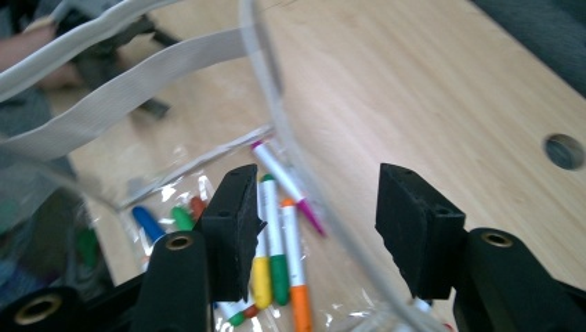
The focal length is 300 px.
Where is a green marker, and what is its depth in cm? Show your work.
Location: (277, 259)
Edge pixels: (267, 174), (283, 305)
Span in pixels = √((283 - 267)² + (305 - 174)²) = 132 px
Actual span ≈ 13.3 cm
Depth = focal length · actual span / span in pixels = 300 · 13.3 / 132 = 30.2 cm
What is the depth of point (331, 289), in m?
0.301
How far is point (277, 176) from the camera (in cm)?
33.5
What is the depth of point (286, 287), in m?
0.289
